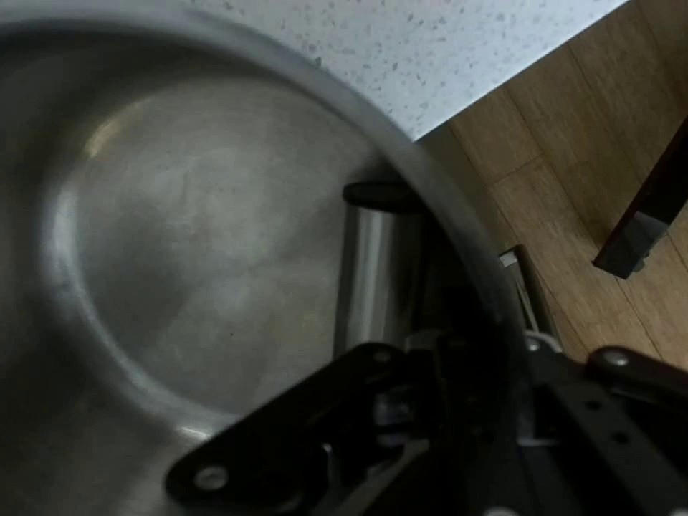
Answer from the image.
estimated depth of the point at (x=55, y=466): 20.5 cm
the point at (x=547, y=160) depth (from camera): 106.8 cm
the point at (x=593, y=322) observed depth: 117.3 cm
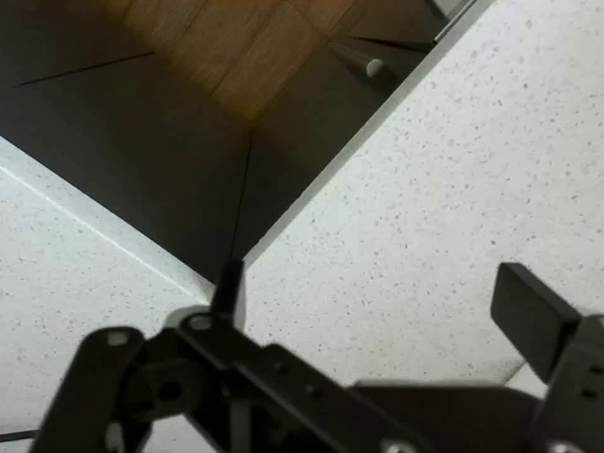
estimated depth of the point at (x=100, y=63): 73.8 cm
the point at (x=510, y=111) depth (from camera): 32.6 cm
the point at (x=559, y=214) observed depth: 36.1 cm
